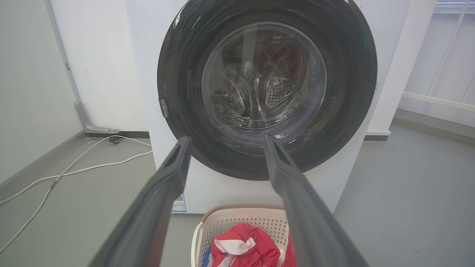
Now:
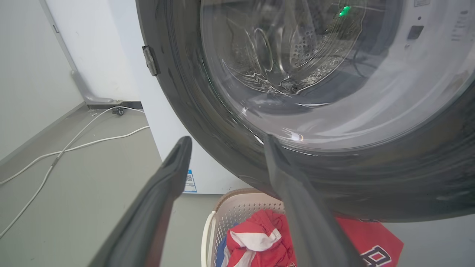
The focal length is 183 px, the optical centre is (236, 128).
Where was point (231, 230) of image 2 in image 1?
[215, 239]
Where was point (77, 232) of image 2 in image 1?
[75, 249]
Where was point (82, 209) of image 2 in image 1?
[80, 228]
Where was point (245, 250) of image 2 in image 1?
[226, 255]
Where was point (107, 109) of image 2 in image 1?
[104, 137]
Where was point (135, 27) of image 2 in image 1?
[153, 84]
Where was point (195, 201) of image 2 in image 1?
[184, 220]
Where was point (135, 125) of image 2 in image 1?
[130, 153]
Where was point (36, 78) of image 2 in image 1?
[44, 107]
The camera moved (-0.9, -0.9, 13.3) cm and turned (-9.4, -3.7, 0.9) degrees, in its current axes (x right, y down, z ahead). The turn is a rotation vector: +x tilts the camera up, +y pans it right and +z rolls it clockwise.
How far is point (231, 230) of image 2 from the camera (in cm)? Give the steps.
Same point in image 1: (215, 239)
Lens distortion: small
Without the rotation = (215, 239) rotated by (9.4, 3.7, -0.9) degrees = (229, 201)
Shift in y = 201 - 230 = -29 px
Pixels from centre = 201 - 128 = 73 px
Depth = (focal length · move down - pixels from centre · move ahead) / shift = (183 · (-0.9) - 73 · 13.3) / (-29) = (-164.7 - 970.9) / (-29) = -1135.6 / (-29) = 39.2 cm
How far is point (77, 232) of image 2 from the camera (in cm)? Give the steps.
Same point in image 1: (75, 249)
Lens distortion: too large to triangulate
Depth by eye ≈ 51.1 cm
